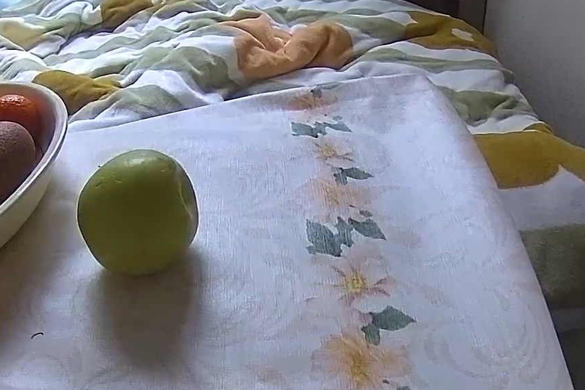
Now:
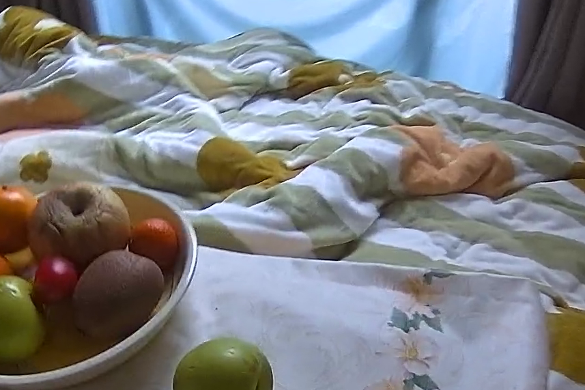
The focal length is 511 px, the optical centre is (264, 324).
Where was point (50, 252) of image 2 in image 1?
out of view
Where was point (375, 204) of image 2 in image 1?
[220, 94]
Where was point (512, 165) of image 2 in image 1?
[348, 34]
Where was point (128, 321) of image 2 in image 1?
[3, 186]
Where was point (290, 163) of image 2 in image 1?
[123, 81]
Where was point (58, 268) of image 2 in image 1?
out of view
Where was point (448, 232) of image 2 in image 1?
hidden
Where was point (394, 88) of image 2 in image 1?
out of view
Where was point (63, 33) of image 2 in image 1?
out of view
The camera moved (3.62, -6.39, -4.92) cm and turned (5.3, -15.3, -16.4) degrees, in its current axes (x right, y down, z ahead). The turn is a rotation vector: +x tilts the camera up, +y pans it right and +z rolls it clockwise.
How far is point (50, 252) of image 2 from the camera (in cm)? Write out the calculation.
Same point in image 1: out of view, so can't triangulate
Estimated depth ≈ 29.6 cm
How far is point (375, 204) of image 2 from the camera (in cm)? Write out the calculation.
Same point in image 1: (220, 94)
Lens distortion: too large to triangulate
Estimated depth ≈ 69.9 cm
